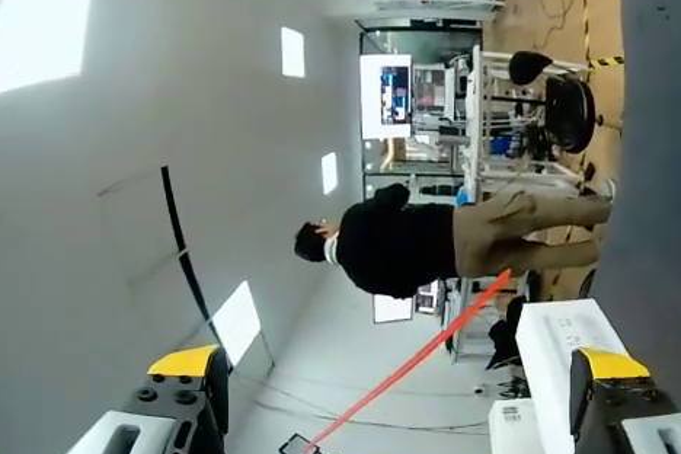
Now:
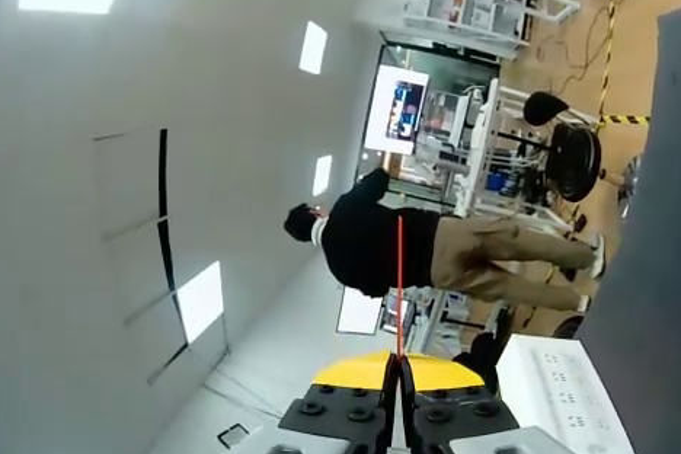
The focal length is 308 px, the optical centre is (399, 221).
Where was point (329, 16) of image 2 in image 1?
[301, 18]
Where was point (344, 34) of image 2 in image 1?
[319, 31]
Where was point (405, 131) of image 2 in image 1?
[399, 115]
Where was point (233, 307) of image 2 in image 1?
[269, 322]
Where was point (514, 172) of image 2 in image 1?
[516, 132]
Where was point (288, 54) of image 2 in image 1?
[269, 65]
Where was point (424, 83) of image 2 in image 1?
[407, 64]
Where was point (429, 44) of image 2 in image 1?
[407, 22]
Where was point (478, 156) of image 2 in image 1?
[475, 125]
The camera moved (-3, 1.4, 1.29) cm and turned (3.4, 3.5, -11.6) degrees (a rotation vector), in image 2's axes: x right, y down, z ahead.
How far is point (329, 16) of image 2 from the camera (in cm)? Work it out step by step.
Same point in image 1: (301, 18)
Lens distortion: too large to triangulate
Depth by eye ≈ 314.0 cm
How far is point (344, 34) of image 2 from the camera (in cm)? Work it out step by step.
Same point in image 1: (319, 31)
Lens distortion: too large to triangulate
Depth by eye ≈ 376.1 cm
